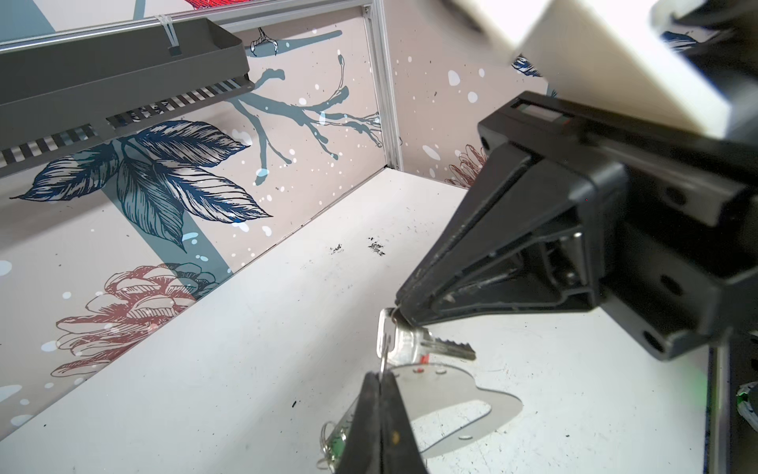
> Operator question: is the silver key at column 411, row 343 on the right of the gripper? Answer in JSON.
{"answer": true}
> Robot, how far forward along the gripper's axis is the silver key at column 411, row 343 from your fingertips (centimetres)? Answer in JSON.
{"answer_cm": 2.7}
